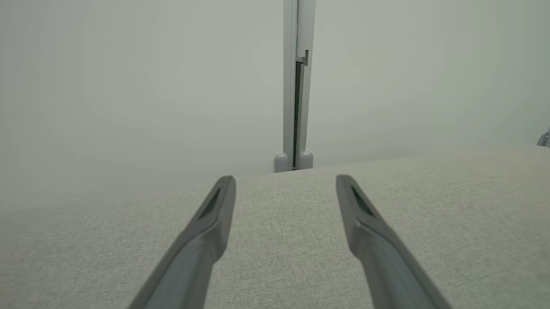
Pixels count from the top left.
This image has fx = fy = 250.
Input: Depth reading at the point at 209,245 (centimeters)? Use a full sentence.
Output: Measured from the camera, the point at 209,245 is 7.6 centimetres away.
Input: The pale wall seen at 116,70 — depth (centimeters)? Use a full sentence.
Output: From the lens, the pale wall seen at 116,70 is about 54.1 centimetres away.
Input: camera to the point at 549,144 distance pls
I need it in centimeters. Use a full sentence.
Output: The z-distance from the camera to the point at 549,144 is 86.5 centimetres.
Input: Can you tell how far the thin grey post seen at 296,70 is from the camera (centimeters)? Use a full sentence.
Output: The thin grey post seen at 296,70 sits 62.9 centimetres from the camera.
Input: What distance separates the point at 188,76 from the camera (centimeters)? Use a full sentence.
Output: The point at 188,76 is at a depth of 57.5 centimetres.
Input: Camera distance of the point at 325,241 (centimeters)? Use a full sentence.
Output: The picture puts the point at 325,241 at a depth of 23.9 centimetres.
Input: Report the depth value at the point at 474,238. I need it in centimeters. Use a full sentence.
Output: The point at 474,238 appears at a camera distance of 23.2 centimetres.
